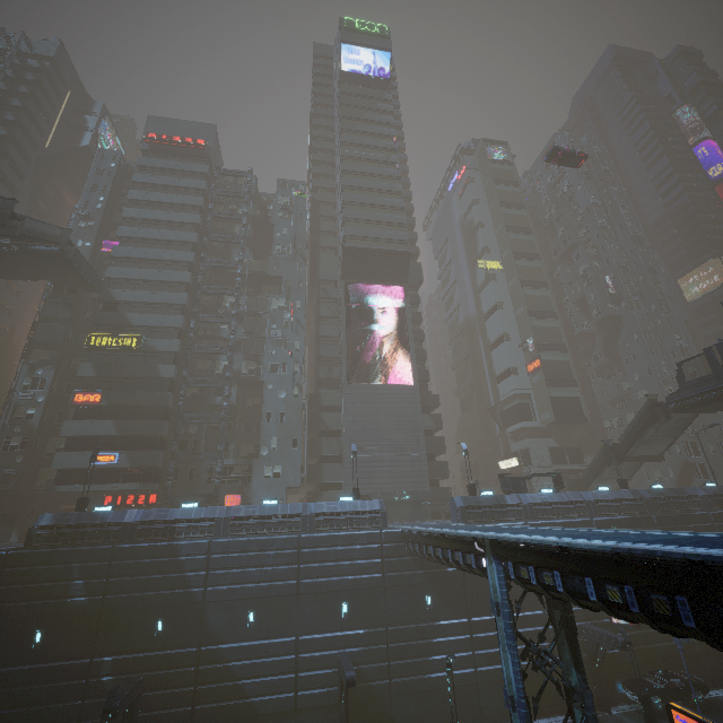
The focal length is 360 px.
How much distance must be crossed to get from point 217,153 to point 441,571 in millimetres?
61730

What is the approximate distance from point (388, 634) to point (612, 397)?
5794cm

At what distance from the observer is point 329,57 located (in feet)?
239

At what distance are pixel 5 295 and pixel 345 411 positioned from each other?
4813 cm

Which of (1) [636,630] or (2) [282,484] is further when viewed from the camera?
(2) [282,484]

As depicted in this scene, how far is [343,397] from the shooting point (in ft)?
138

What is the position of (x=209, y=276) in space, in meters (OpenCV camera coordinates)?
(-19.69, -11.05, 46.84)

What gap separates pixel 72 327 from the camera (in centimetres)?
4047

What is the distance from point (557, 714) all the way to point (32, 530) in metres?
37.1

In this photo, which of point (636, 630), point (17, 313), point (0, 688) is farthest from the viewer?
point (17, 313)

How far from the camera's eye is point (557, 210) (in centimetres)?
7531

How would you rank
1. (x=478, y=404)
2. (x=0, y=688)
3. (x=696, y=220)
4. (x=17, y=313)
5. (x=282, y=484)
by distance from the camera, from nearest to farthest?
(x=0, y=688)
(x=282, y=484)
(x=17, y=313)
(x=478, y=404)
(x=696, y=220)

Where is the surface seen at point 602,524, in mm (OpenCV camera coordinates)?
(20036, 13561, 30031)

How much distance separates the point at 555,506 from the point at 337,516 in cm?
1842

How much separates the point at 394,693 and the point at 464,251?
70.6m

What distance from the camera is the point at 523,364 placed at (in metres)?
58.6

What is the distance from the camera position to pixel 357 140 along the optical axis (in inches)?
2181

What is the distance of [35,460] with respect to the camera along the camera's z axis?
35.2 m

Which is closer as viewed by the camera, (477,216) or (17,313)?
(17,313)

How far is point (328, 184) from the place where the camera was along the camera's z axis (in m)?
58.9

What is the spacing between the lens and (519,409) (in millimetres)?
56312

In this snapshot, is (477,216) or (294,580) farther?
(477,216)

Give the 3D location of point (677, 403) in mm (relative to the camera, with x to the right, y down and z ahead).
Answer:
(27677, 3713, 31688)
